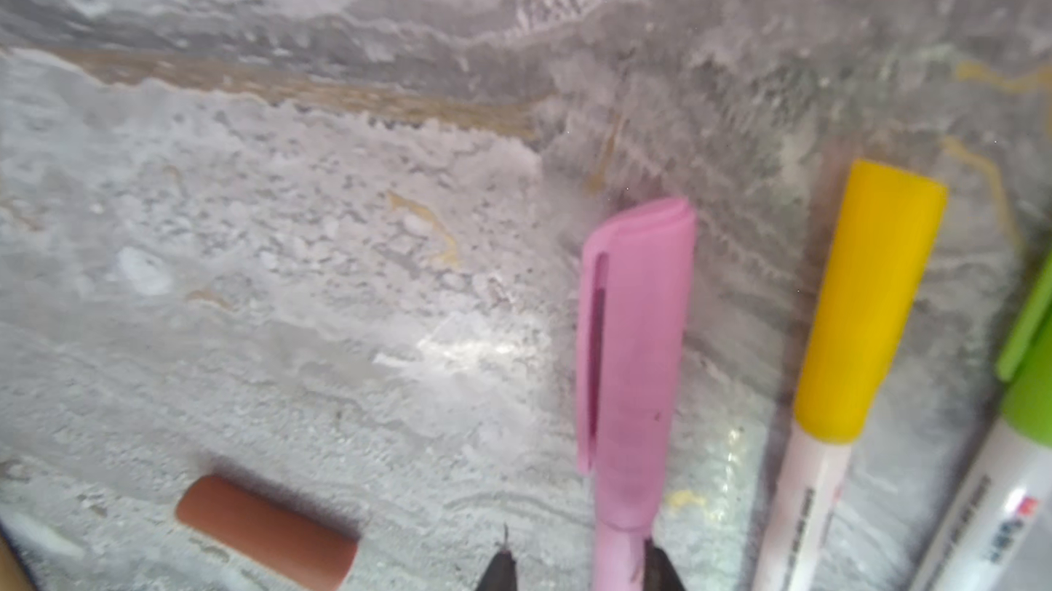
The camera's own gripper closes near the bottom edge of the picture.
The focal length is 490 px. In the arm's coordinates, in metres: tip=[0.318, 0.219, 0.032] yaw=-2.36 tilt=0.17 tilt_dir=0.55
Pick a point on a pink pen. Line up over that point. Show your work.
Pink pen: pixel (632, 450)
Spot straight below the gripper: (583, 508)
Offset right in the picture ≈ 0.011 m
Offset up in the picture ≈ 0.026 m
Picture right, in the arm's axes = (cos(yaw), sin(yaw)) = (cos(-2.36), sin(-2.36)) = (-0.710, -0.704)
Picture up, in the arm's axes = (-sin(yaw), cos(yaw)) = (0.704, -0.710)
Move = offset right · picture right + offset up · picture up = 0.011 · (-0.710, -0.704) + 0.026 · (0.704, -0.710) = (0.010, -0.026) m
Target = tip + move = (0.318, 0.219) + (0.010, -0.026) = (0.328, 0.193) m
Distance to move = √(0.010² + (-0.026)²) = 0.028 m
Lined up before moving (within 0.02 m)? 0.028 ≥ 0.02, so no
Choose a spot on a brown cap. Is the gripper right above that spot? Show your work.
Brown cap: pixel (273, 535)
Spot straight below the gripper: (583, 508)
Offset right in the picture ≈ -0.073 m
Offset up in the picture ≈ -0.012 m
Picture right, in the arm's axes = (cos(yaw), sin(yaw)) = (cos(-2.36), sin(-2.36)) = (-0.710, -0.704)
Picture up, in the arm's axes = (-sin(yaw), cos(yaw)) = (0.704, -0.710)
Move = offset right · picture right + offset up · picture up = -0.073 · (-0.710, -0.704) + (-0.012) · (0.704, -0.710) = (0.043, 0.060) m
Target = tip + move = (0.318, 0.219) + (0.043, 0.060) = (0.361, 0.279) m
Distance to move = √(0.043² + 0.060²) = 0.074 m
Lined up (within 0.02 m)? 0.074 ≥ 0.02, so no
